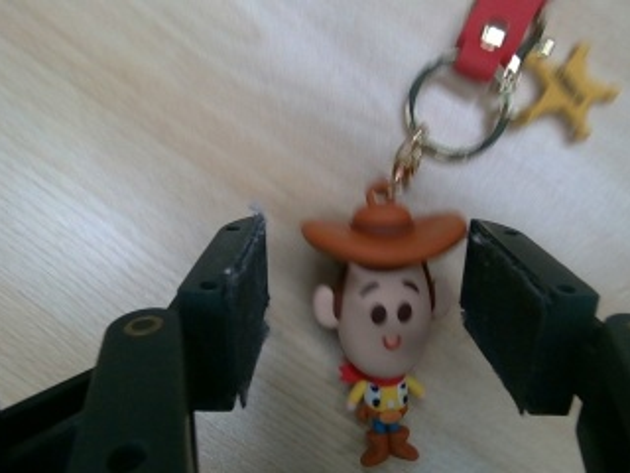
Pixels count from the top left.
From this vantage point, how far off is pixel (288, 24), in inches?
The distance from the camera to pixel (288, 24) is 5.2 inches.

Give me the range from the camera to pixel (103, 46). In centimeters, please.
From the viewpoint of this photo, pixel (103, 46) is 13.4 centimeters away.

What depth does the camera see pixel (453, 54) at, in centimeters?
The camera sees pixel (453, 54) at a depth of 12.8 centimeters.

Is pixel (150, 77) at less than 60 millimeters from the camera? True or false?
False.

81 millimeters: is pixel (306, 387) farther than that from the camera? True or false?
True.

